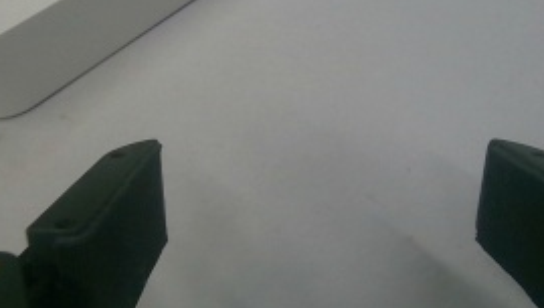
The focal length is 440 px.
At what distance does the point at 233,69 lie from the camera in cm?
16.6

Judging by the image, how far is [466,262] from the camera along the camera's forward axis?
0.380ft

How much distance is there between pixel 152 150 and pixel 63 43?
0.313 feet

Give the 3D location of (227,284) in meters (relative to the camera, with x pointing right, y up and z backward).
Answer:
(-0.012, -0.035, -0.119)

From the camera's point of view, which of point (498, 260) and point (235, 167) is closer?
point (498, 260)

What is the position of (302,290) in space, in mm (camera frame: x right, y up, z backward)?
(8, -36, -116)

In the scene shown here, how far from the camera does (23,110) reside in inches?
6.37

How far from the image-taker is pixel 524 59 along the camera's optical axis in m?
0.15

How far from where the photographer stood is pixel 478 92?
14.8cm

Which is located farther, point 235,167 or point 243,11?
point 243,11

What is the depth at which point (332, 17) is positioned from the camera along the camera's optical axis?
0.581 ft

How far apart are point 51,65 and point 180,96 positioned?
0.05m

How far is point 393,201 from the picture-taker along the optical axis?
128 mm

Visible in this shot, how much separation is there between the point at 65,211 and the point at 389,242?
0.276 ft

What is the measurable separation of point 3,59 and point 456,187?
5.98 inches

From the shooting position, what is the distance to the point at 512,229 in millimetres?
84

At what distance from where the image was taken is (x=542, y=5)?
0.17 metres

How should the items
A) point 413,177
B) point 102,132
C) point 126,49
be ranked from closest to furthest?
1. point 413,177
2. point 102,132
3. point 126,49

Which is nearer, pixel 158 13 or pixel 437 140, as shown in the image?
pixel 437 140

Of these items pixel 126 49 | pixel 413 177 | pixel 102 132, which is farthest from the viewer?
pixel 126 49

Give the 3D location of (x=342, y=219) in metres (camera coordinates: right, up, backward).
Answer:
(0.020, -0.019, -0.126)

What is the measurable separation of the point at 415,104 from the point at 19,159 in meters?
0.14

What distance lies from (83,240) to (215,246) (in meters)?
0.06
